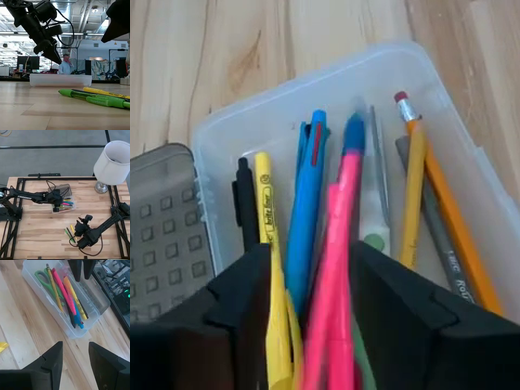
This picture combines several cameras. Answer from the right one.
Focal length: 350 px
### In the wrist cam, what up/down offset separates the end effector's pointing axis from the pink pen at (334, 272), in m?
0.033 m down

### so is the pink pen at (334, 272) left of the tool tip or what
No

### How far forward is the blue pen at (307, 206), measured from the fingertips along where the gripper points, in m?
0.074 m

### Looking at the image, does the orange pencil at (454, 214) sit to the right of the end effector?
Yes

### can u tell if the yellow pen at (268, 232) is left or right of gripper
Left

### Give the depth of the yellow pen at (268, 232) relative to the camera. Give it in m.
0.183 m

